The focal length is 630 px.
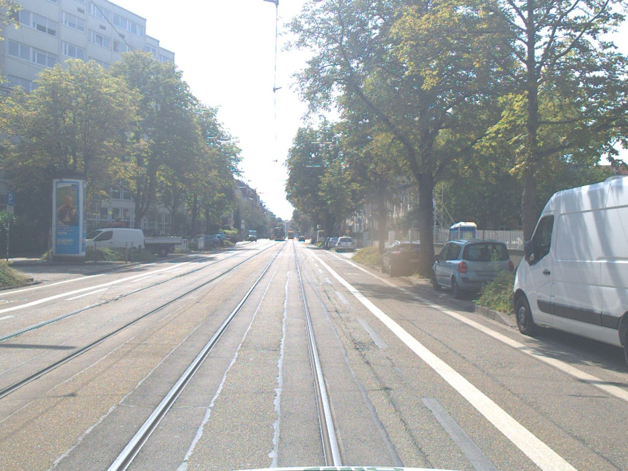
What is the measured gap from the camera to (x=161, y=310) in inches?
508

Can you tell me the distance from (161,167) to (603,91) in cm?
4369

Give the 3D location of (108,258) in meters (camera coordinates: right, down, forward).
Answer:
(-11.15, 1.21, 34.42)

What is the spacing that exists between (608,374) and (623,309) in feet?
2.69

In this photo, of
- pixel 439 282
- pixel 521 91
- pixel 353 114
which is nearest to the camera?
pixel 521 91

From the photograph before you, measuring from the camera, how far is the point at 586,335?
30.3 feet

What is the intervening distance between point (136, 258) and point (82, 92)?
8.96m

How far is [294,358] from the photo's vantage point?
8.00 m

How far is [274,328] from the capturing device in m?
10.6

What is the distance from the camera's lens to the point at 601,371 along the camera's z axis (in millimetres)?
8123

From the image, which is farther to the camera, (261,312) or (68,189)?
(68,189)

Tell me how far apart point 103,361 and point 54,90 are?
28.0 metres

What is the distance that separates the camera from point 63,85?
31.3m

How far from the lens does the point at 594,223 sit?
8910 mm

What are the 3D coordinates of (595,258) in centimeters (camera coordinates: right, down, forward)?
(392, 30, 879)

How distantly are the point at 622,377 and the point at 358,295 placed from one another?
32.0 feet

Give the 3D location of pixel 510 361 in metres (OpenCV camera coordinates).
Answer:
(2.58, 1.58, 8.30)

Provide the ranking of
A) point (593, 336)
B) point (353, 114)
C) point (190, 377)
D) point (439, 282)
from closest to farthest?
point (190, 377) < point (593, 336) < point (439, 282) < point (353, 114)

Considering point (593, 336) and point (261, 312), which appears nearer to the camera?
point (593, 336)

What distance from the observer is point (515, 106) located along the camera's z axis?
1493 centimetres

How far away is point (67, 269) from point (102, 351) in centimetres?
2033

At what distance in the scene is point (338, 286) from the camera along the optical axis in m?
20.0

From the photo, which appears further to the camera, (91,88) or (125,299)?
(91,88)
